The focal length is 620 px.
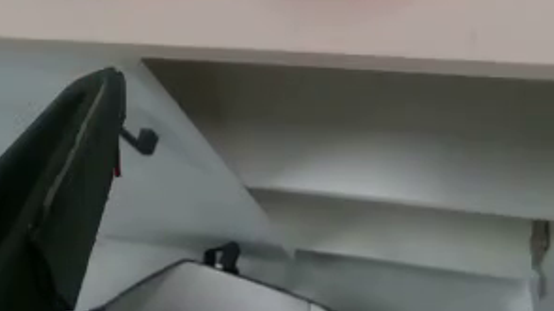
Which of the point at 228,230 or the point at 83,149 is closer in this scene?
the point at 83,149

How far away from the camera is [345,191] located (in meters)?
0.745

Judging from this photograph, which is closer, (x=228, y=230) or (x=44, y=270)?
(x=44, y=270)

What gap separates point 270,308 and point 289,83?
47.6 cm

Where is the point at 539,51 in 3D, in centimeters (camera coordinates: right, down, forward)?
(15.6, -6.1, 35.2)

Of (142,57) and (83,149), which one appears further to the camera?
(142,57)

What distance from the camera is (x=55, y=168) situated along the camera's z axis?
0.316 ft

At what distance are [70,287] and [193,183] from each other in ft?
2.255

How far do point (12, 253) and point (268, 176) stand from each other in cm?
69.4

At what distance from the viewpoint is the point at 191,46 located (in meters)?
0.405

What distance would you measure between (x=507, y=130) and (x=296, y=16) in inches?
16.55

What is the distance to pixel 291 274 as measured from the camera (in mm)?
1135

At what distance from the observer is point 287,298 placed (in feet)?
3.662

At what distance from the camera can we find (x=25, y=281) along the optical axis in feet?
0.283

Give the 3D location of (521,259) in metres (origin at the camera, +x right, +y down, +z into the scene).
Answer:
(0.371, 0.156, 0.929)

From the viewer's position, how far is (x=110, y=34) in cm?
42.2

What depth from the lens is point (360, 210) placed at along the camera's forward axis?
1.023m

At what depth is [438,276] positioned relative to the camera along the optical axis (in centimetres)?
106.1

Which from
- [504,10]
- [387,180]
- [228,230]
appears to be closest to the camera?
[504,10]

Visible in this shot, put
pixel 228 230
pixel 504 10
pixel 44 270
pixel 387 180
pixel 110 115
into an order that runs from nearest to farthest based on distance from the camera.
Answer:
1. pixel 44 270
2. pixel 110 115
3. pixel 504 10
4. pixel 387 180
5. pixel 228 230

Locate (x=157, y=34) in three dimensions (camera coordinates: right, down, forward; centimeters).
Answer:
(-8.0, -8.2, 41.3)

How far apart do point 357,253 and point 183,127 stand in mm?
506

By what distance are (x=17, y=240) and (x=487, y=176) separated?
68.4cm
